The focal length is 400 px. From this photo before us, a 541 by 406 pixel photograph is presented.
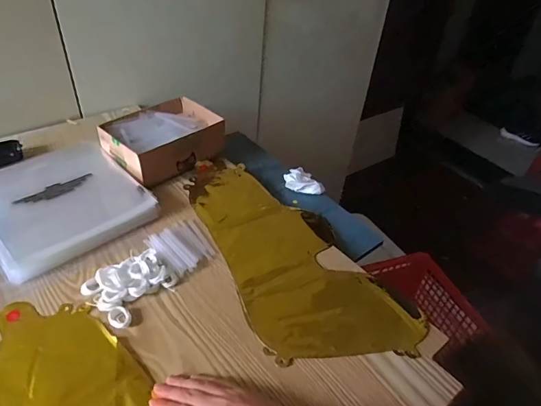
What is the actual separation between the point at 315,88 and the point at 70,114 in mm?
935

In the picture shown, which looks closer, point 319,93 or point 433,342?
point 433,342

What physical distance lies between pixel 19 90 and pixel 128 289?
51.6 cm

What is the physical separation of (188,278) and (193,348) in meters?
0.102

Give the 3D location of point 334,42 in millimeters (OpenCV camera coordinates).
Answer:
(228, -567, 1425)

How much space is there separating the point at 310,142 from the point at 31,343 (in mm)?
1362

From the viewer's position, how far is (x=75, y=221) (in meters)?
0.576

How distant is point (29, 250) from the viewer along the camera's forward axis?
52.7cm

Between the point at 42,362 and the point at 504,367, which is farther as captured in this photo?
the point at 504,367

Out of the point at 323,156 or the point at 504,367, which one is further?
the point at 323,156

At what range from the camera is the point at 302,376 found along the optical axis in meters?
0.451

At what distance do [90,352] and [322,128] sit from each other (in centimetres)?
132.0

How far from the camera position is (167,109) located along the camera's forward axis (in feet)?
2.592

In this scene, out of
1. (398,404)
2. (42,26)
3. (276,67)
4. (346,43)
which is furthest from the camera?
(276,67)

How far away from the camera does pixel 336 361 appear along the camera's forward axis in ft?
1.541

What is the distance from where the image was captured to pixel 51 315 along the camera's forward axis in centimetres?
48.4

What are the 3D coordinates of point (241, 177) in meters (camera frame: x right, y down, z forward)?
(-0.052, -0.046, 0.727)

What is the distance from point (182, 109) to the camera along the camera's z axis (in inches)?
31.21

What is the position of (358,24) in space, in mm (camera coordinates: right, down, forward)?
(289, -588, 1325)

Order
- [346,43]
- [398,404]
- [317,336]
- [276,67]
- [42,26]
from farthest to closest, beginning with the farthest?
[276,67]
[346,43]
[42,26]
[317,336]
[398,404]

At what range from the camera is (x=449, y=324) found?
0.939 m

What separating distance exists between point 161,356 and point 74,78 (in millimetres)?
618

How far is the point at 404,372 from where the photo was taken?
0.465 meters
